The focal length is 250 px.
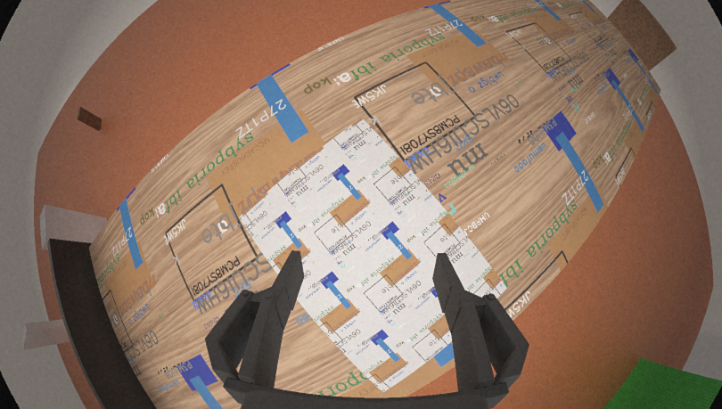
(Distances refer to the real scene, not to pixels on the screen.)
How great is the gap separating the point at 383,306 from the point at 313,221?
13.2cm

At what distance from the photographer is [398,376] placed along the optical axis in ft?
0.848

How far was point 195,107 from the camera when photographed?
1411 millimetres

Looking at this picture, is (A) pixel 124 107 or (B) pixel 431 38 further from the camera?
(A) pixel 124 107

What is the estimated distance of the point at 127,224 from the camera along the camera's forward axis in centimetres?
30.8

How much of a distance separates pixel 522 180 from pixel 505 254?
0.351 feet

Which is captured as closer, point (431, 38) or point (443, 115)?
point (443, 115)

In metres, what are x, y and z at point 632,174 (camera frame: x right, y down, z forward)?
(2.337, -0.268, 1.207)

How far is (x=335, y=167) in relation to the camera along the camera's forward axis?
12.11 inches

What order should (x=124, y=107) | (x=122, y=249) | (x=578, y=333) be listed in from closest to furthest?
(x=122, y=249) → (x=578, y=333) → (x=124, y=107)

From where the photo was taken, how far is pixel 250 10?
1586 mm

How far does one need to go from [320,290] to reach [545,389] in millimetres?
1830

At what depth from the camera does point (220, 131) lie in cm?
32.6

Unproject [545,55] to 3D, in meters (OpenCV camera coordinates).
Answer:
(0.369, -0.300, 0.338)

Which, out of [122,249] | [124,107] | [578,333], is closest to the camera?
[122,249]

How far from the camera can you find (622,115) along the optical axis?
1.027 ft

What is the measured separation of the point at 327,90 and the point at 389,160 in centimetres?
13.9

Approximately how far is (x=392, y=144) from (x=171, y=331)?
17.23 inches

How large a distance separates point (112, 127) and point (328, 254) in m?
2.759

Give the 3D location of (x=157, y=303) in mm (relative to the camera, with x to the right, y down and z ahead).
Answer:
(-327, 158, 283)

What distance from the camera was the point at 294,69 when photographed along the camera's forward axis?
34.0 cm

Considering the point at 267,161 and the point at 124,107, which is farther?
the point at 124,107

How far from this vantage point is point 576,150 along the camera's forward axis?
11.87 inches
